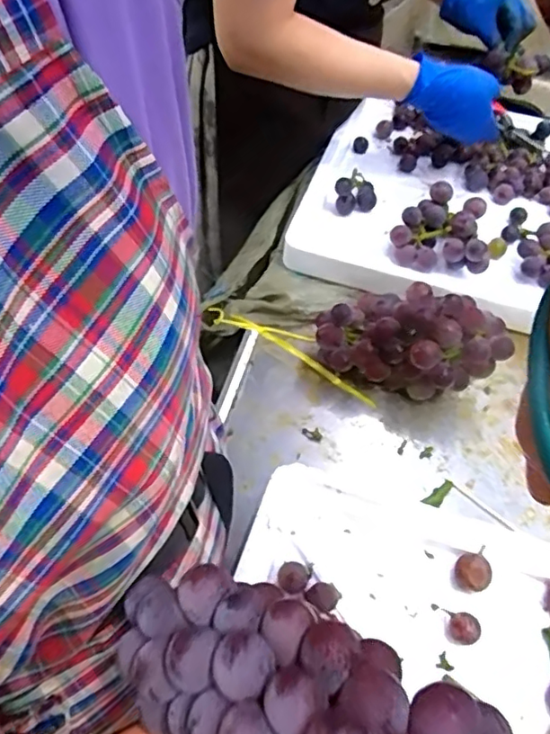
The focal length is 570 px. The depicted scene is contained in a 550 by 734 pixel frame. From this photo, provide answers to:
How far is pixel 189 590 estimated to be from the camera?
0.26 meters

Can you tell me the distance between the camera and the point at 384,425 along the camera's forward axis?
577mm

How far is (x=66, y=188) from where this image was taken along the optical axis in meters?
0.20

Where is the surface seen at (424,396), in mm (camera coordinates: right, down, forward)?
(150, 29, 575)

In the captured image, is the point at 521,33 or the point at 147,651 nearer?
the point at 147,651

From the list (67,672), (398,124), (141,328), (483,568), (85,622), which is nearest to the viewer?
(141,328)

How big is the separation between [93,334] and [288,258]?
48.9 cm

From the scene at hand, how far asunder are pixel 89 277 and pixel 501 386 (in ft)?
1.66

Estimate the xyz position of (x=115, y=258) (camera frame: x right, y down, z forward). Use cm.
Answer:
(-6.1, -4.1, 22.0)

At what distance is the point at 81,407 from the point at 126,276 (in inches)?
2.10

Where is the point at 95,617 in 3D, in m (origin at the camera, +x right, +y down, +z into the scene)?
(-0.087, 0.121, 0.279)

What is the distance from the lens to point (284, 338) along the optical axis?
0.63 metres

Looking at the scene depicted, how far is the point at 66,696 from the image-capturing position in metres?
0.32

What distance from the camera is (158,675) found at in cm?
24.3

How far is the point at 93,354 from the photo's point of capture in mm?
219

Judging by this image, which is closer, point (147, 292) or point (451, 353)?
point (147, 292)

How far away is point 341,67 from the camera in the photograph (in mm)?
638

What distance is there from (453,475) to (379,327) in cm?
15.6

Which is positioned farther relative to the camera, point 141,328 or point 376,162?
point 376,162

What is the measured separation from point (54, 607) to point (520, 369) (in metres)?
0.52

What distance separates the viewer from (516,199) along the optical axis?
794 mm

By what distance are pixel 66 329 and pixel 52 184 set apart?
51 mm

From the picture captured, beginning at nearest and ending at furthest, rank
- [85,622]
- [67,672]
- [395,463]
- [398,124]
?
[85,622]
[67,672]
[395,463]
[398,124]
